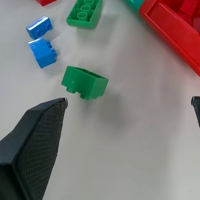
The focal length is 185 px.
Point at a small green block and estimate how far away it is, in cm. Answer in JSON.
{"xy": [85, 82], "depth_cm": 16.4}
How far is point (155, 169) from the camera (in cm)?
15.4
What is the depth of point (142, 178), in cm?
15.1
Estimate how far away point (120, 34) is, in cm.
24.5
